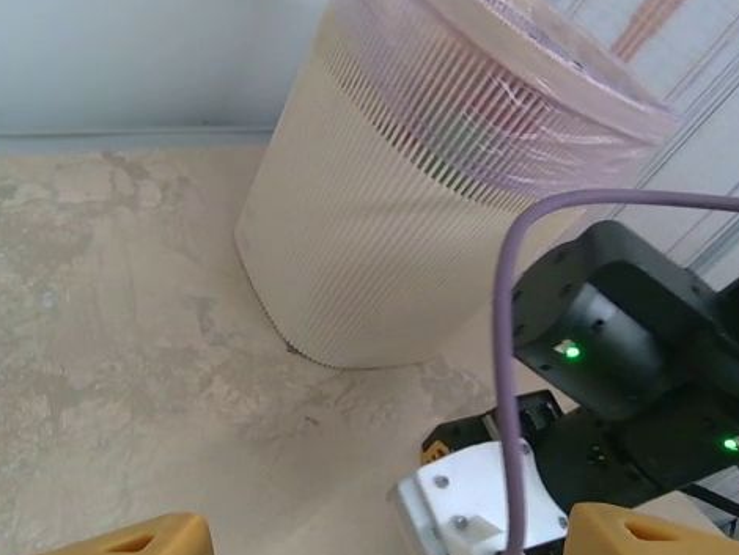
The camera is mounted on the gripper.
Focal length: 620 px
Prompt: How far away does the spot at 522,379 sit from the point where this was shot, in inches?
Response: 25.7

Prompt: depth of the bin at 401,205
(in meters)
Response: 0.427

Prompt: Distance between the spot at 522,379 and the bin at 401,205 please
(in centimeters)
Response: 31.2

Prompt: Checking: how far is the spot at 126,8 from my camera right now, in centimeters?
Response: 61.1

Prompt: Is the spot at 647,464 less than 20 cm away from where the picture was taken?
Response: nope

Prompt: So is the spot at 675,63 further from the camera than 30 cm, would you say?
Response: yep

